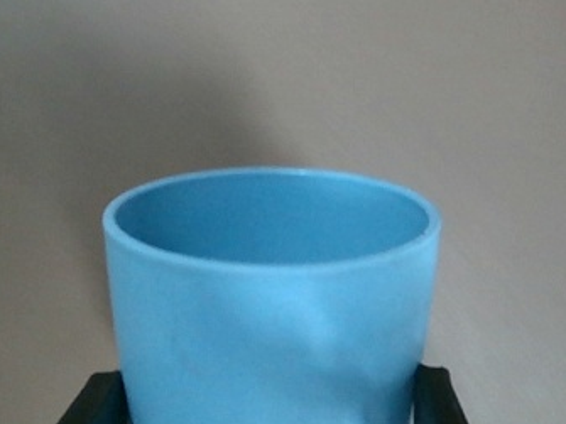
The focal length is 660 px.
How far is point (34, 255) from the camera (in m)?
0.270
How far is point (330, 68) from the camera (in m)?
0.280
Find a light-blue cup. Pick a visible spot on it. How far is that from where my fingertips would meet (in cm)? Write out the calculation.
Where the fingertips would meet: pixel (270, 399), depth ≈ 16.4 cm
Light-blue cup: pixel (272, 286), depth ≈ 11.9 cm
Forward = object depth - fingertip depth = 11.9 - 16.4 = -4.5 cm
Right of the fingertips ≈ 0.3 cm
Down from the fingertips ≈ -3.7 cm
Total distance = √(forward² + right² + down²) = √((-4.5)² + 0.3² + (-3.7)²) = 5.8 cm
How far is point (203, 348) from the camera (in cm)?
12.4
